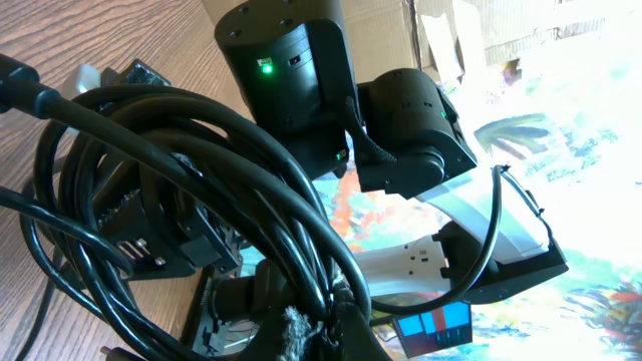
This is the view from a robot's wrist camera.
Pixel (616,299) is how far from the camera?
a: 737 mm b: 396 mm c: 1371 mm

c

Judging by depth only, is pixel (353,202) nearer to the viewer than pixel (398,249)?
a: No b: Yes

a

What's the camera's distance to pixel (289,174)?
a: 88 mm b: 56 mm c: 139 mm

a

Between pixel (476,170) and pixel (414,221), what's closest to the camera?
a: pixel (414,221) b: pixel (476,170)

b

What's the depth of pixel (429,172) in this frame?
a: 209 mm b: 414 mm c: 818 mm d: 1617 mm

a

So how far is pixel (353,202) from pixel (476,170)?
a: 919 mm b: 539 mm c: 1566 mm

a

